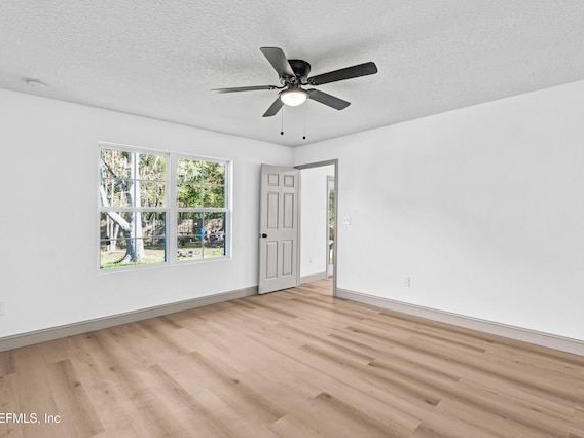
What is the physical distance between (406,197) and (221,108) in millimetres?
2692

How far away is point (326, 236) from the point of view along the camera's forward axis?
6.54 m

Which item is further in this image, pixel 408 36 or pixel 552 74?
pixel 552 74

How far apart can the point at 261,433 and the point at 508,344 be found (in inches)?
111

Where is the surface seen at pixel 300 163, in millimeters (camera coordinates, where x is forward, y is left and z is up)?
(5775, -152, 1022)

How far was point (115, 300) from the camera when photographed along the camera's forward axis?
368 centimetres

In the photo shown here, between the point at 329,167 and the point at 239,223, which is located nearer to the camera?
the point at 239,223

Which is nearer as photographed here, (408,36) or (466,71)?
(408,36)

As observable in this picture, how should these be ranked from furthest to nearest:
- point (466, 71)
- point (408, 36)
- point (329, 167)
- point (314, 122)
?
1. point (329, 167)
2. point (314, 122)
3. point (466, 71)
4. point (408, 36)

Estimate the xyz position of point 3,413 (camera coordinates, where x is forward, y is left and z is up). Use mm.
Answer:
(2003, 1943, -1311)

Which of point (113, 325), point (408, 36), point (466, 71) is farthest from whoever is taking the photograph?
point (113, 325)

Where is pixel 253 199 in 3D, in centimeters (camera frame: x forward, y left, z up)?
(519, 66, 32)

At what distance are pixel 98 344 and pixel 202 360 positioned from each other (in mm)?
1203

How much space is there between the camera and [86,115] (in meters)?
3.45

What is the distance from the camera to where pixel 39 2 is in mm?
1792

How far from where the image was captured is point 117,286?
369cm

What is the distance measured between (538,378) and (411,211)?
2194mm

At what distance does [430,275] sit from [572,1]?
2945mm

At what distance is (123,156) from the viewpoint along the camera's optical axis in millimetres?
3852

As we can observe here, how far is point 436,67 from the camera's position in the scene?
2766 millimetres

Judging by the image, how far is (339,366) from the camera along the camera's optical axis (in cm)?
275

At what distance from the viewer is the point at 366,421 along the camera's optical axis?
80.3 inches

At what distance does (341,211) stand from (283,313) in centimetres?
188
